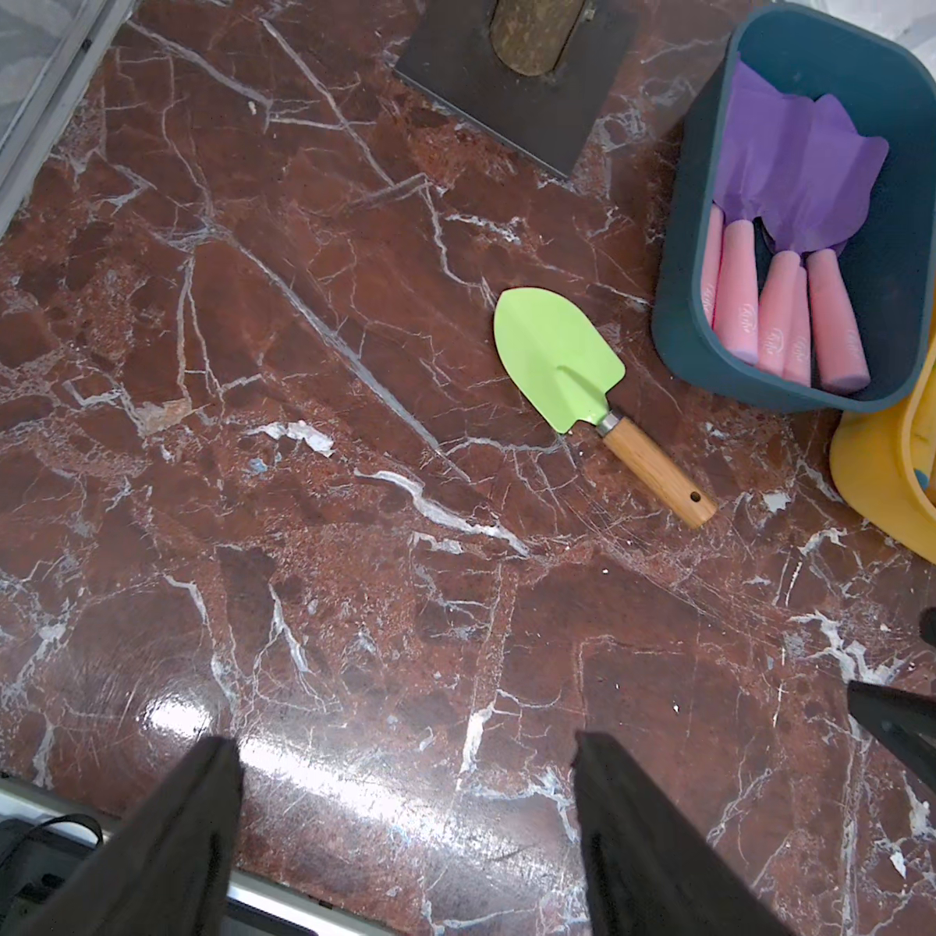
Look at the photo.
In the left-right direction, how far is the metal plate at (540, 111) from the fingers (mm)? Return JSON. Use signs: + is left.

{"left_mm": -100}

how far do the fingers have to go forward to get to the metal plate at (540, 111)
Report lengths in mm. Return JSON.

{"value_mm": 389}

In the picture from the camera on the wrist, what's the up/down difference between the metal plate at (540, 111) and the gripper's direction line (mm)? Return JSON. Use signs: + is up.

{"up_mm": 131}

